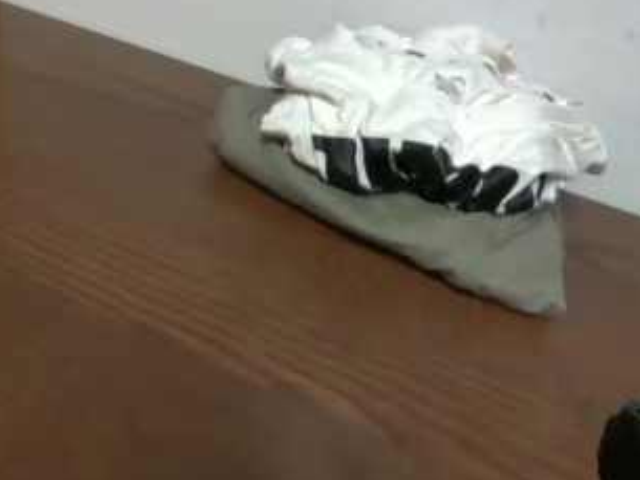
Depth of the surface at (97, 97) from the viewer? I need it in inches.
21.7 in
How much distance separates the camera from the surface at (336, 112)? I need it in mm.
444 mm
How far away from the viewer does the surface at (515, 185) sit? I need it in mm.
437 mm
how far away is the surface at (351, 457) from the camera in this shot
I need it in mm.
317 mm
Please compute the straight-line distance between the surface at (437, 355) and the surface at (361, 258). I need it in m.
0.089 m
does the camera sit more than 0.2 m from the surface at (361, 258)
yes
